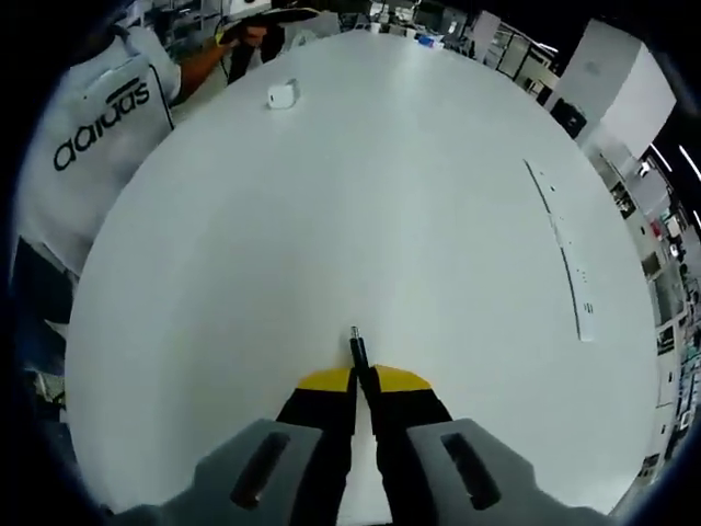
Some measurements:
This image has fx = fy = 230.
- farther target (the white charger adapter located at column 284, row 95, the white desk located at column 438, row 218): the white charger adapter
- camera proximity the spot at pixel column 267, row 418 vs the spot at pixel column 305, row 238: the spot at pixel column 267, row 418
- 3D distance between the white charger adapter located at column 284, row 95 and the white desk located at column 438, row 218: 25.5 cm
- depth offset the spot at pixel column 427, row 148 relative to the spot at pixel column 487, row 285: 7.3 cm
- further back: the spot at pixel column 206, row 110 or the spot at pixel column 230, row 160: the spot at pixel column 206, row 110
- depth of the spot at pixel column 195, row 276: 14.0 cm
- the spot at pixel column 427, row 148 / the spot at pixel column 487, row 285 distance: 17.7 cm
